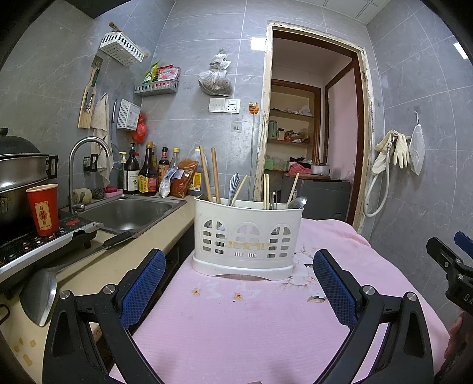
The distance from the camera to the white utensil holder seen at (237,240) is 0.277 m.
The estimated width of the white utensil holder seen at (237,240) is 0.171 m.
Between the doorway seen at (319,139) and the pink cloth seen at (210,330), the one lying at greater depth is the doorway.
